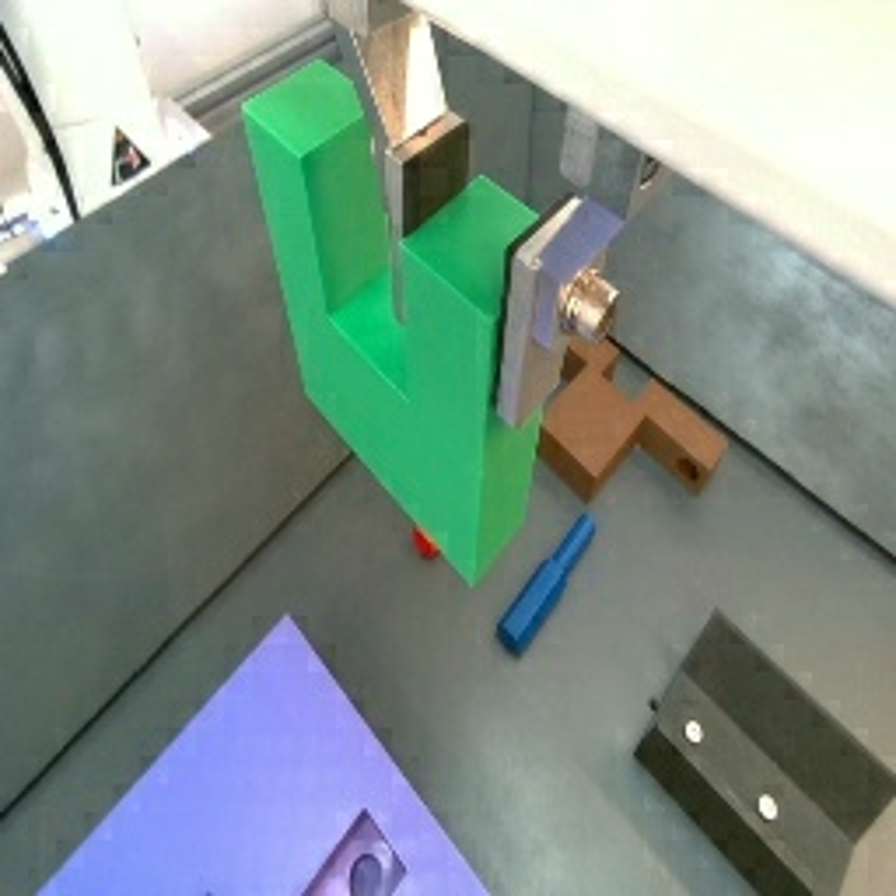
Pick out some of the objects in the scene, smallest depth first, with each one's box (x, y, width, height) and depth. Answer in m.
purple board: [42, 620, 444, 276], 0.300 m
black angle bracket: [634, 612, 262, 284], 0.355 m
blue plastic peg: [497, 514, 98, 140], 0.393 m
red plastic part: [413, 525, 28, 35], 0.418 m
brown plastic block: [637, 382, 91, 112], 0.444 m
brown plastic block: [539, 368, 105, 132], 0.445 m

